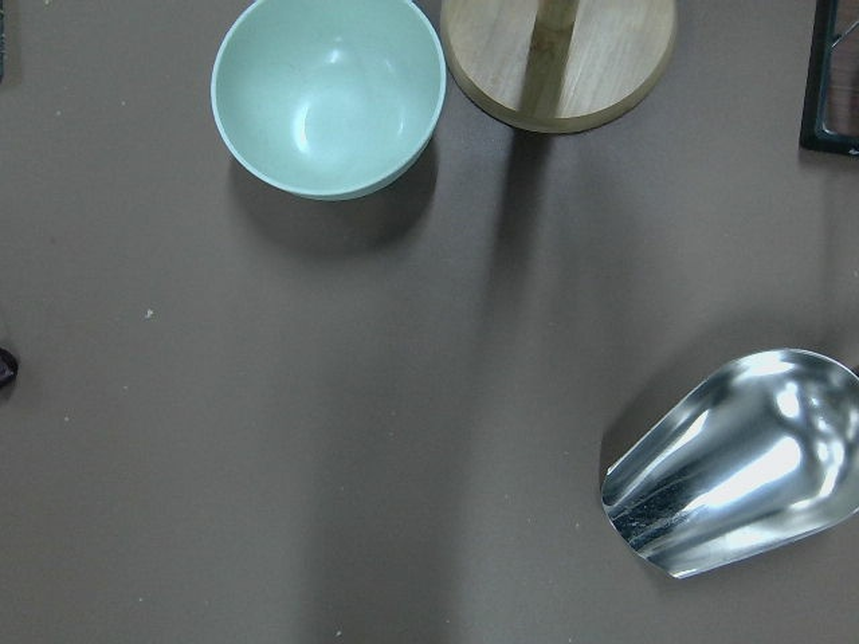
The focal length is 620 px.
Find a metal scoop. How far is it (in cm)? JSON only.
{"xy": [737, 456], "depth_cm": 34.0}
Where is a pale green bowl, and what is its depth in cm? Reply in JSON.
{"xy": [329, 95], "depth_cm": 39.8}
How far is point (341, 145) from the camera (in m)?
0.394
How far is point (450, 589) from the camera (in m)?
0.361
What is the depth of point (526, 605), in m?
0.356
